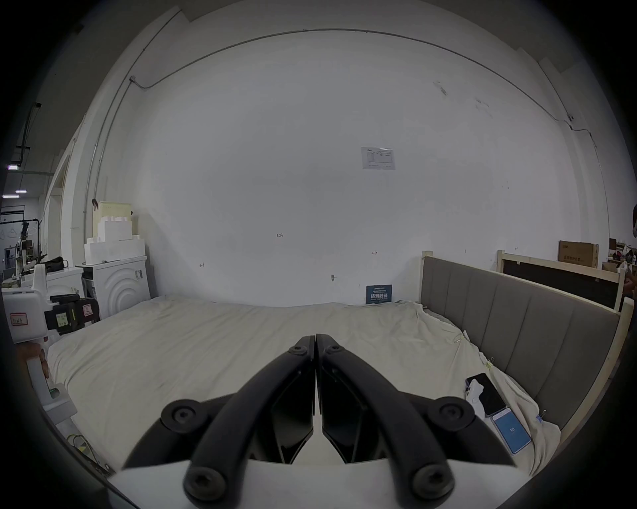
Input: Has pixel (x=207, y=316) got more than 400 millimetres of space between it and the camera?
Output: Yes
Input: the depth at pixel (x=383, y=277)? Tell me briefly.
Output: In this image, the depth of pixel (x=383, y=277) is roughly 1203 millimetres.
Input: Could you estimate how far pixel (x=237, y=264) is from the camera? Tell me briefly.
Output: In this image, the depth of pixel (x=237, y=264) is roughly 1249 millimetres.
